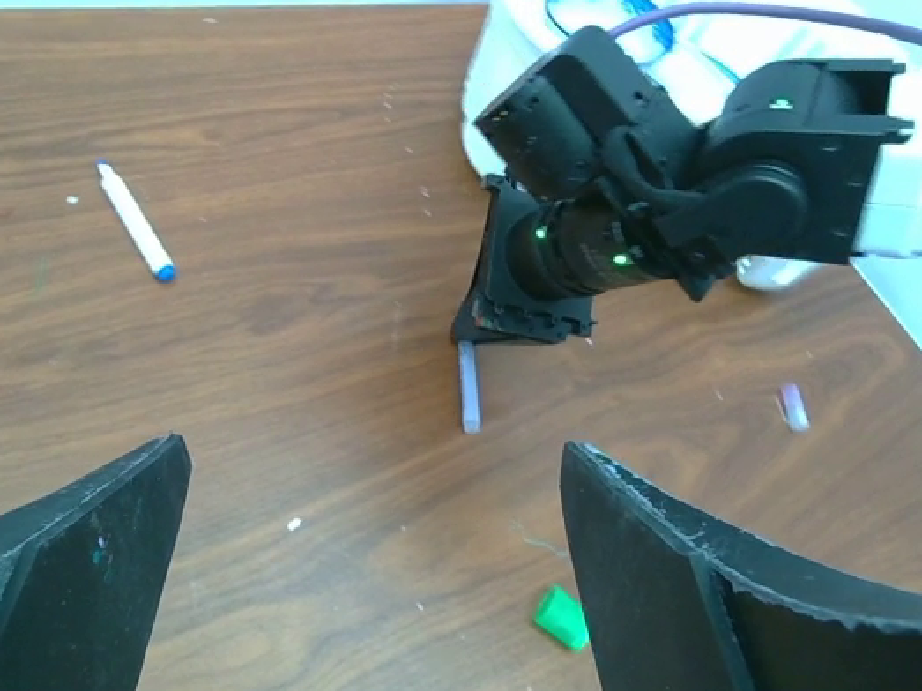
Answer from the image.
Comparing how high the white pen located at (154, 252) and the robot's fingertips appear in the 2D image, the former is higher.
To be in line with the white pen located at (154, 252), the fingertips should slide 16.2cm left.
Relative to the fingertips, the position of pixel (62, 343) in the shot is higher.
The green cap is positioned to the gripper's right.
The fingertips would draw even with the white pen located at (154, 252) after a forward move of 27.4cm.
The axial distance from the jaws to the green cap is 6.8cm.
